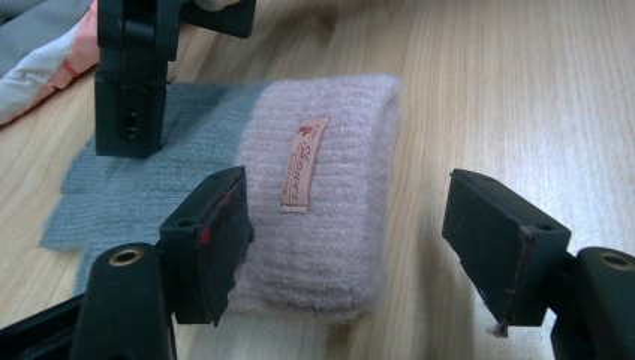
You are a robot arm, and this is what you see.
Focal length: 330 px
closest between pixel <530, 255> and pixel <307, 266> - Pixel <530, 255>.
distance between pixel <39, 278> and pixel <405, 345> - 16 cm.
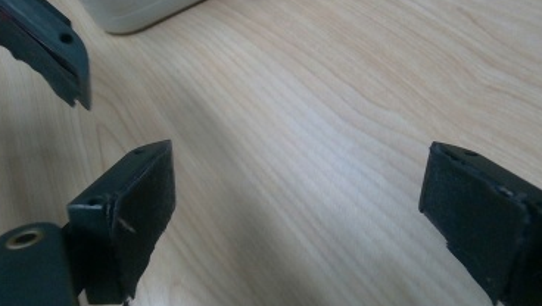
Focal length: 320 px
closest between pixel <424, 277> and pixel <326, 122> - Pixel <424, 277>.
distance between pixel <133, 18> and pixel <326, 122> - 16 cm.
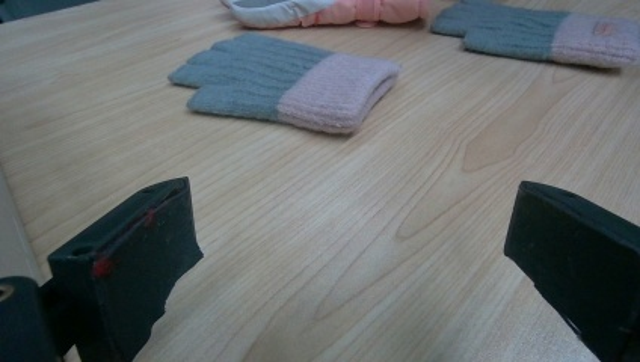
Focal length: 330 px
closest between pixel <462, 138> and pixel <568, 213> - Pixel <568, 213>.
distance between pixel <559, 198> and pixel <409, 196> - 9 cm.
